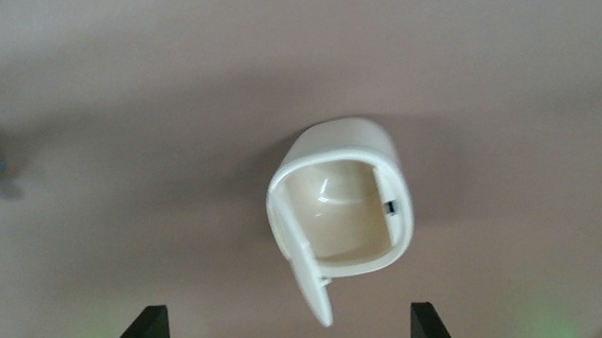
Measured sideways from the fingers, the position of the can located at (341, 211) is 1.4 inches to the right.
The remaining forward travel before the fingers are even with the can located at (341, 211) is 13.4 inches.
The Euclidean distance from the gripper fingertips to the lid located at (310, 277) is 8.8 inches.
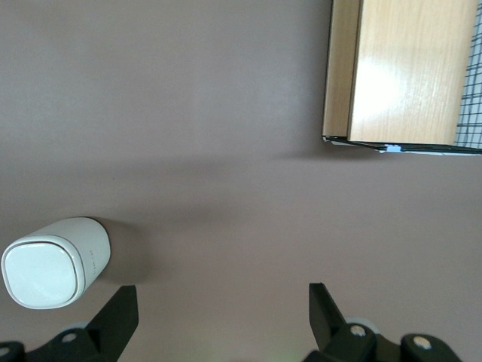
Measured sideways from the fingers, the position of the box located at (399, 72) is 9.0 inches to the right.
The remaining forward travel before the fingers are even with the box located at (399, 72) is 10.9 inches.
